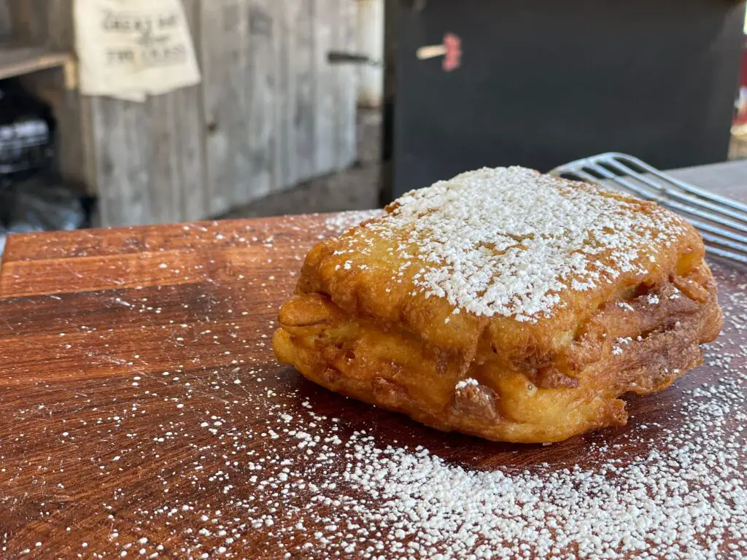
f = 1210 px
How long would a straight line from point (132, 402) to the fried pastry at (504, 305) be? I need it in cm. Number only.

11.7

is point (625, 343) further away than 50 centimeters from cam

no

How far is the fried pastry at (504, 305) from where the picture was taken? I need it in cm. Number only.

34.3

